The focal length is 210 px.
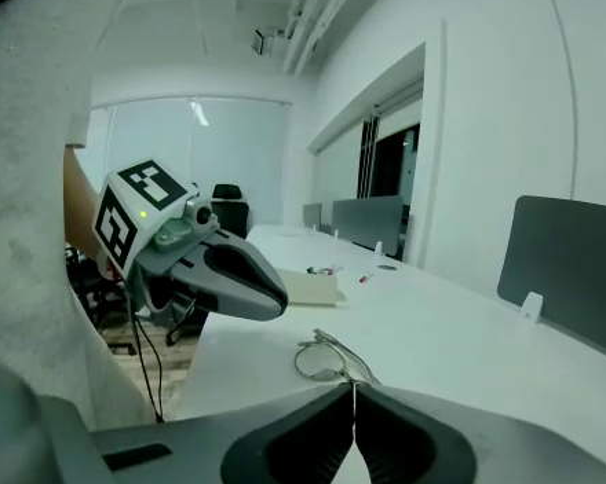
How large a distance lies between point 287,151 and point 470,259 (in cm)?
267.7

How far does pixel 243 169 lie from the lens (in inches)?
107.69

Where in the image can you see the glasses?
(321, 355)

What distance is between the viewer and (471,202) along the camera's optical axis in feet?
1.79

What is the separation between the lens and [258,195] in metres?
2.80

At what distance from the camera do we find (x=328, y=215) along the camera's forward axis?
2.27 meters

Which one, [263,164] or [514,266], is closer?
[514,266]

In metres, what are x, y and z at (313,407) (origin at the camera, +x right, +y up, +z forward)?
(0.001, -0.068, 0.070)

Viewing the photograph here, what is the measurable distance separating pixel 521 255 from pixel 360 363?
0.43 metres

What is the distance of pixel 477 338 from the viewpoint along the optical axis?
22.1 cm

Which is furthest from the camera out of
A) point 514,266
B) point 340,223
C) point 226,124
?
point 226,124

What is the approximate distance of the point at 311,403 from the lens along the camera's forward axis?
73mm

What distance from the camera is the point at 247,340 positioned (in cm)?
25.9

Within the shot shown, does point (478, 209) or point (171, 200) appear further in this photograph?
point (478, 209)

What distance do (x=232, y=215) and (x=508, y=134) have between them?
8.379 ft

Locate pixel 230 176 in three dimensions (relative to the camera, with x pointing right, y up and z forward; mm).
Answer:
(-935, 844, 2723)

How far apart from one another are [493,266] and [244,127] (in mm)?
3028

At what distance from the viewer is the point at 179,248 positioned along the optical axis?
19.0 centimetres
